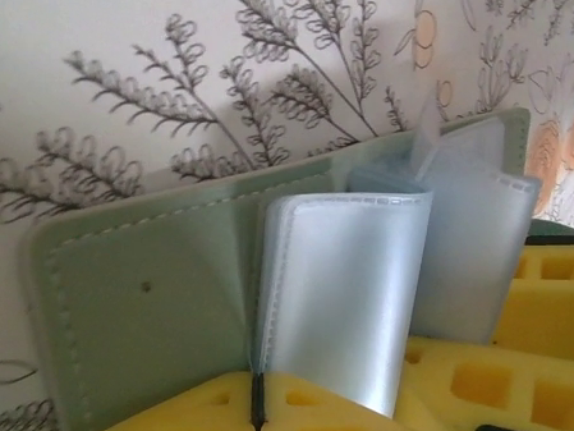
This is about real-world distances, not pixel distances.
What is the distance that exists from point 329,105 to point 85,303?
0.06 metres

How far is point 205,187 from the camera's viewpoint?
0.08 meters

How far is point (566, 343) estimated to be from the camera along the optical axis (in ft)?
0.38

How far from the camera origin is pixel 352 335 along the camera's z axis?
9.7 cm

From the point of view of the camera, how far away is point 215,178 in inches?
3.40

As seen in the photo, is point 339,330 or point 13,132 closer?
point 13,132

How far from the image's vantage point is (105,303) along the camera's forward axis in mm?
74

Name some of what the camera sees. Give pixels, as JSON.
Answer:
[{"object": "curled clear sleeve", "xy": [339, 292]}]

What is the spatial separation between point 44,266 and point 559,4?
0.19m

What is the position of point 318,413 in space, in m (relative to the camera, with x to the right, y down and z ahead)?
(0.005, 0.029, 0.074)

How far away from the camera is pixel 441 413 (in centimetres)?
8.9

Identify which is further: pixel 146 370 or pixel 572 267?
pixel 572 267

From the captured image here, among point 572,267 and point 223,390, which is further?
point 572,267

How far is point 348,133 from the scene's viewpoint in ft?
0.36

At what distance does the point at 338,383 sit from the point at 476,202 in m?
0.04

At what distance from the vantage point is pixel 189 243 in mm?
83

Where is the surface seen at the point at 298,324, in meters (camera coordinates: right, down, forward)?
(0.002, 0.020, 0.094)

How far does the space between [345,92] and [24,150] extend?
0.220ft
